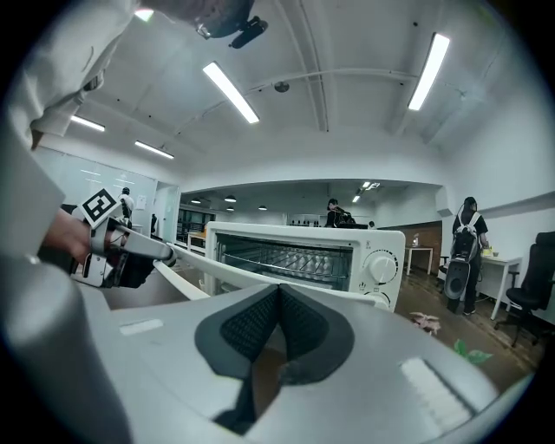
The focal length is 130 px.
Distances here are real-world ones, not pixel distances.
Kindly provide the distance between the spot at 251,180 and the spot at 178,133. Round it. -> around 8 feet
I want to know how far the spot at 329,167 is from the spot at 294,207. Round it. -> around 7 feet
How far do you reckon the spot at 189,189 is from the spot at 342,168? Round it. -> around 16 feet
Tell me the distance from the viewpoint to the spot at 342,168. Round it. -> around 8 feet
